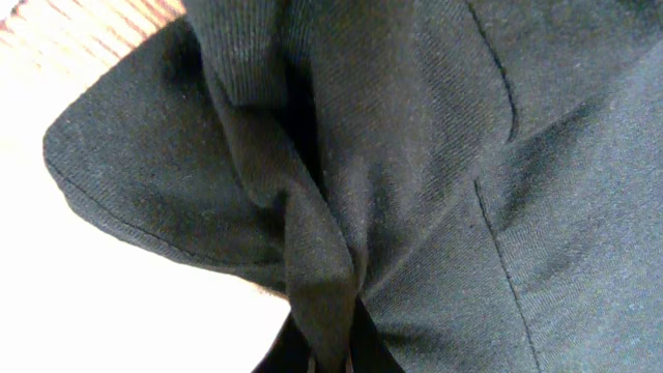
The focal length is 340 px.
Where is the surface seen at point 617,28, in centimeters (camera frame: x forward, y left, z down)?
(8.5, -7.3, -4.1)

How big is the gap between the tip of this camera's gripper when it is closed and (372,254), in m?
0.02

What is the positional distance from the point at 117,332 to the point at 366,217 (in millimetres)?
80

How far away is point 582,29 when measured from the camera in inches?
3.38

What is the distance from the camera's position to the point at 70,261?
0.298 ft

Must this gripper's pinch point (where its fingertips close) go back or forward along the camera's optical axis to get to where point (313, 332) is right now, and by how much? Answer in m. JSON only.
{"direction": "back", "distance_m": 0.027}

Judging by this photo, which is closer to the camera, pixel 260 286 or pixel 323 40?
pixel 323 40

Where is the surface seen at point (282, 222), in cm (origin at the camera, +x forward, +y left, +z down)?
(9.1, 1.4, 0.9)

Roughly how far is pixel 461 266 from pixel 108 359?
0.379 feet

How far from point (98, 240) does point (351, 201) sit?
69 mm

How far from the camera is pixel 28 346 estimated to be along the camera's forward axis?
0.09 meters

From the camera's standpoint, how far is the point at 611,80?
93 mm

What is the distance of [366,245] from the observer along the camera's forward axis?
0.10 m

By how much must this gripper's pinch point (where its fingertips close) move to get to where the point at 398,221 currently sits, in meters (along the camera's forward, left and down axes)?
(0.004, -0.020, -0.024)

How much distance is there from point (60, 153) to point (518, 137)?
0.396ft

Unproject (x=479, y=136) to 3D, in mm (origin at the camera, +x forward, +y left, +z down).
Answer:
(92, -40, -14)

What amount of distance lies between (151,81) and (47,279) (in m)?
0.06

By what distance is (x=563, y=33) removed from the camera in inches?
3.39

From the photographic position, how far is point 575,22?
8.5cm

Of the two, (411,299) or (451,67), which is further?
(411,299)

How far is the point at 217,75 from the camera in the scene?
7.9cm

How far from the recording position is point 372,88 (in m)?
0.08

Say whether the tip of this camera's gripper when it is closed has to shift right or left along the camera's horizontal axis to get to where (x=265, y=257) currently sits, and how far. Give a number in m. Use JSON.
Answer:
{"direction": "left", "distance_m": 0.018}

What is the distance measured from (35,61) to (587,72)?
0.14 metres
